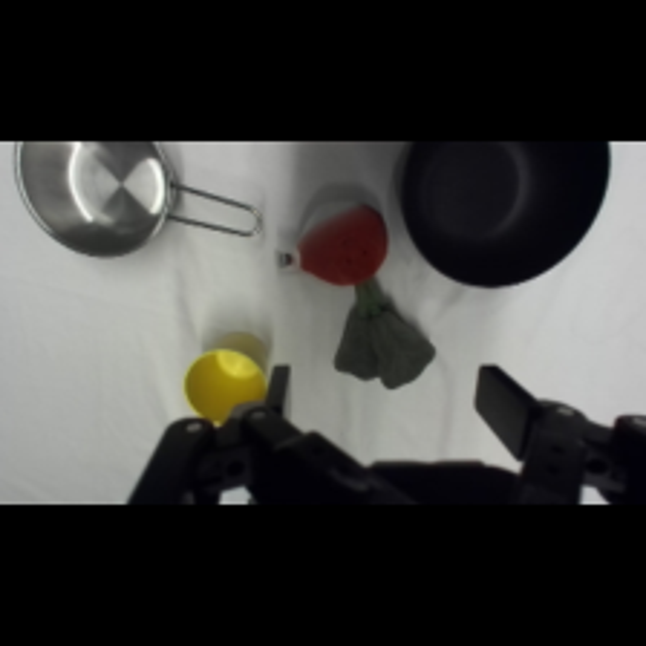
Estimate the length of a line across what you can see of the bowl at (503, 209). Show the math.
Physical size ~ 16.4 cm
Edges: (405, 214), (595, 214)
Size in pixels = 595 - 405 = 190 px
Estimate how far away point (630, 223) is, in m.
0.368
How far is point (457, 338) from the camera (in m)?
0.402
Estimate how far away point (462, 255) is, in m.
0.352
